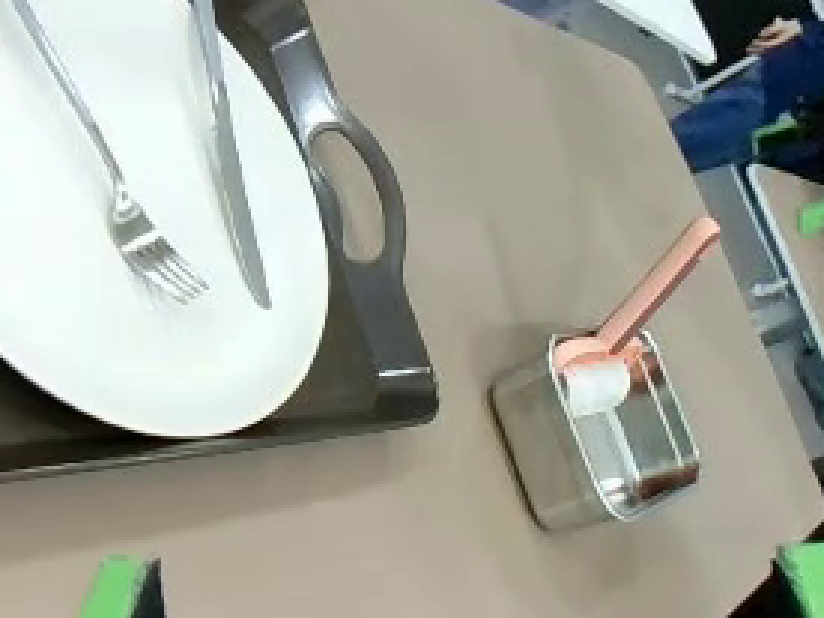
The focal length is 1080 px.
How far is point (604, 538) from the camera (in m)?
0.733
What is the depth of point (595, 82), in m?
1.139
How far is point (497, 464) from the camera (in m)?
0.660
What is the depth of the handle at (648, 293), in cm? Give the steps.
True size ~ 10.8 cm
Opposite edges: (603, 347), (712, 220)
Size in the image = sqrt((712 - 603)**2 + (347 - 220)**2) = 167 px
Distance from the camera = focal length * true size / size in the image = 1080 * 10.8 / 167 = 69.8 cm
